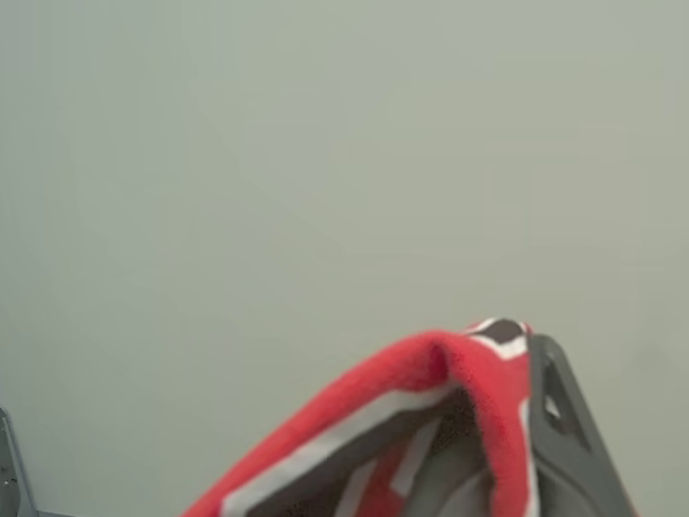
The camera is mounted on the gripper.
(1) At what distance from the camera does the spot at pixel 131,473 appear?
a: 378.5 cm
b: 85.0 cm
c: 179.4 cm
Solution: b: 85.0 cm
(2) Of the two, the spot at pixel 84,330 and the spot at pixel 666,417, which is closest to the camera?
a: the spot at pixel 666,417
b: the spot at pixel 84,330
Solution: a: the spot at pixel 666,417
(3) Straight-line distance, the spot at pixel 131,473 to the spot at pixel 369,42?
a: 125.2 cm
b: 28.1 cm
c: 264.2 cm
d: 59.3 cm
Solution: d: 59.3 cm
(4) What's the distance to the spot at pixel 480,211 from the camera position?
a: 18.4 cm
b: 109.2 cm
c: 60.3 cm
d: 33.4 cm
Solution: c: 60.3 cm
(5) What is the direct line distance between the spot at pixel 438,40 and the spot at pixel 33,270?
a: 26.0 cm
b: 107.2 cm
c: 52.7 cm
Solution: c: 52.7 cm
